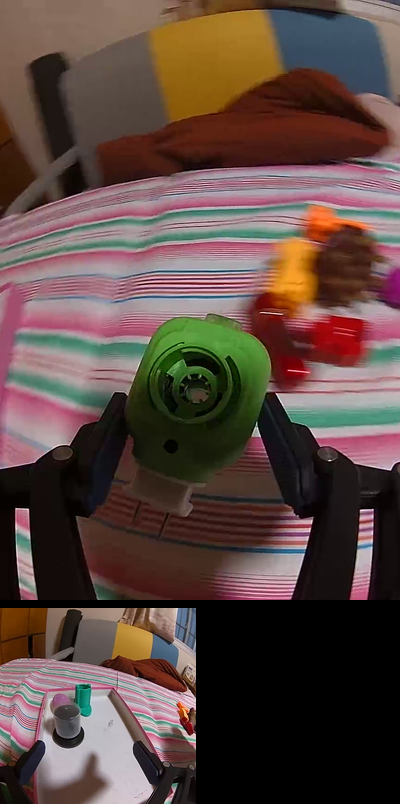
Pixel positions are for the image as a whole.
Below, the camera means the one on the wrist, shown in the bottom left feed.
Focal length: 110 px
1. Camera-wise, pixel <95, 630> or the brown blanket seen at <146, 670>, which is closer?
the brown blanket seen at <146, 670>
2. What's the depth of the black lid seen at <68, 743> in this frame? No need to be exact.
17 centimeters
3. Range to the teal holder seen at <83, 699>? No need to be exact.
23 centimeters
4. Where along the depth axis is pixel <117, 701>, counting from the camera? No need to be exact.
28 centimeters
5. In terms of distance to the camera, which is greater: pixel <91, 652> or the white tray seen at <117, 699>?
pixel <91, 652>
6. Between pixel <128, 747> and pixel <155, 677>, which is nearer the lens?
pixel <128, 747>
